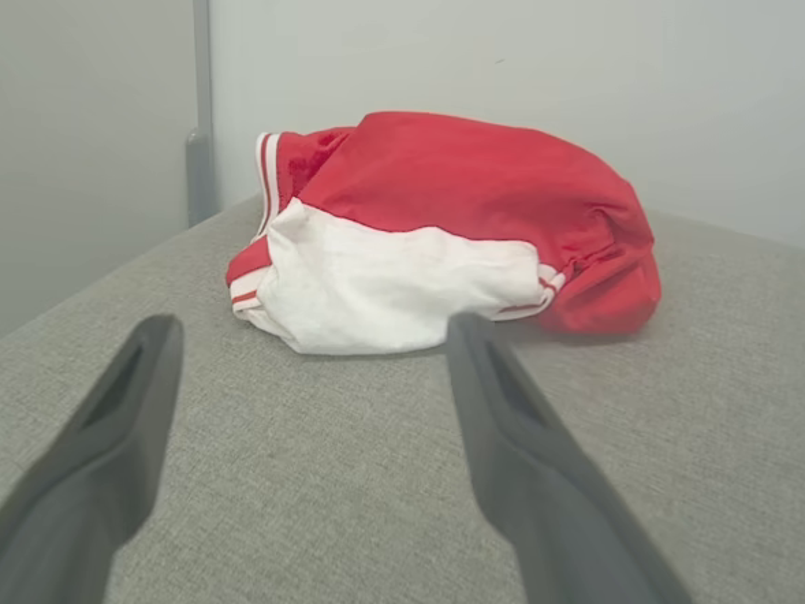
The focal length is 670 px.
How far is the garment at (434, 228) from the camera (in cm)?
32.1
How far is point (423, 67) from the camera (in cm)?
75.4
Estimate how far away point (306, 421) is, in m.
0.286
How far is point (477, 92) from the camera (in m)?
0.733
